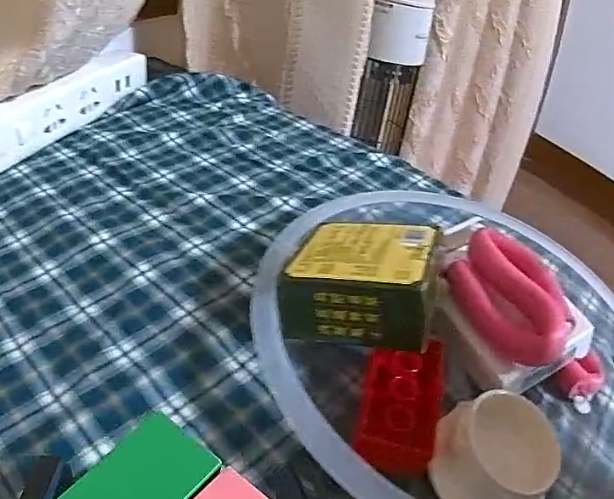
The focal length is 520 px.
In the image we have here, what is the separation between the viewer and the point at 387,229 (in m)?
0.252

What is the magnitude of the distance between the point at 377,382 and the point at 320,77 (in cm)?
43.9

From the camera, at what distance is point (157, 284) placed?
0.262 m

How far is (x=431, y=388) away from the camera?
0.214 metres

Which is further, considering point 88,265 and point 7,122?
point 7,122

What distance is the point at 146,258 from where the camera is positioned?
277mm

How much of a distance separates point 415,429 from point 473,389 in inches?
2.15

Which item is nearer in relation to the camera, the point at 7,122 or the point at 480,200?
the point at 7,122

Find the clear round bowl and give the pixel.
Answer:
[349,462]

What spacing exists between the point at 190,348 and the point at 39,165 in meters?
0.213

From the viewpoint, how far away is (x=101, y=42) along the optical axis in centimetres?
37.7

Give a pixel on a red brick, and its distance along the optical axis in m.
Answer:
[400,411], 0.202 m

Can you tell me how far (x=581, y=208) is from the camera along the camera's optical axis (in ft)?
7.375

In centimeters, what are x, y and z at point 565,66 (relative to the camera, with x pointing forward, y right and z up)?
(219.6, 128.3, 89.5)

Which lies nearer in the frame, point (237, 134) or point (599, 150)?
point (237, 134)

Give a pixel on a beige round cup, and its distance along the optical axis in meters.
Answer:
[498, 462], 0.183 meters

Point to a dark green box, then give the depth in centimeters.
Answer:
[358, 283], 21.1 centimeters

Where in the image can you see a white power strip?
(56, 121)

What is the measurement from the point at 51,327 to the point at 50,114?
8.25 inches

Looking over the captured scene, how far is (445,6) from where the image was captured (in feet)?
2.585

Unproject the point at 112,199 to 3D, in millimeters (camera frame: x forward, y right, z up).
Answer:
(322, -124, 35)

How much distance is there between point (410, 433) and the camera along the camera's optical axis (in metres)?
0.196
